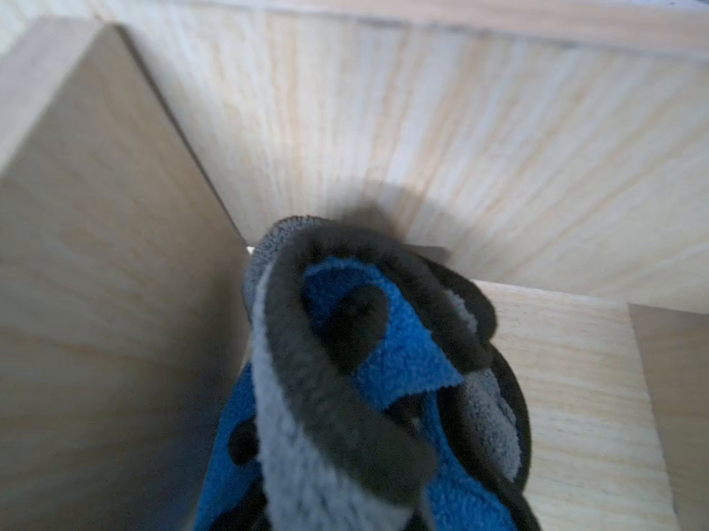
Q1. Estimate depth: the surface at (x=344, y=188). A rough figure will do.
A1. ~3 inches

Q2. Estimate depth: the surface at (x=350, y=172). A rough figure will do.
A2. ~3 inches

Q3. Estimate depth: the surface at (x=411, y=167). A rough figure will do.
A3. ~3 inches

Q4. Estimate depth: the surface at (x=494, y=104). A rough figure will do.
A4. ~2 inches

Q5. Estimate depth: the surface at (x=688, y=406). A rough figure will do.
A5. ~5 inches

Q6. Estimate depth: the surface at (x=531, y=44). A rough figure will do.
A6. ~2 inches

